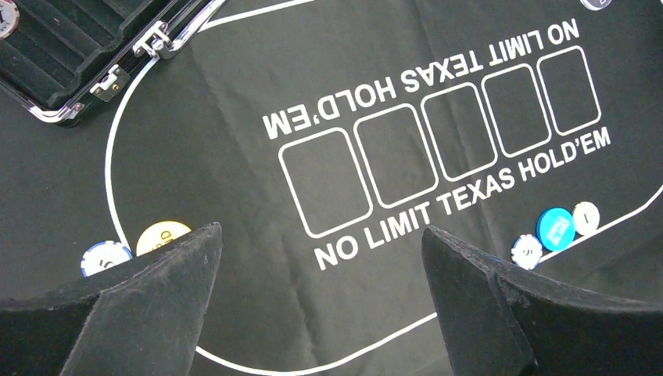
[request] the camera and point column 220, row 269 less than 50 cm apart?
[reply] yes
[request] How far is point column 220, row 269 from point column 98, row 355, in centimeters? Reply in plain English.
[reply] approx 24.5 cm
[request] How much farther from the viewer is point column 59, row 197 than point column 98, row 355, in centimeters? Reply in plain English.
[reply] Point column 59, row 197 is farther by 20.8 cm.
[request] Which of these two is further from the camera: point column 182, row 162, point column 563, row 19? Reply in plain English.
[reply] The more distant is point column 563, row 19.
[request] Distance, point column 346, row 84 to point column 563, row 19, in centimeters? Reply in plain English.
[reply] About 28.3 cm, straight-line.
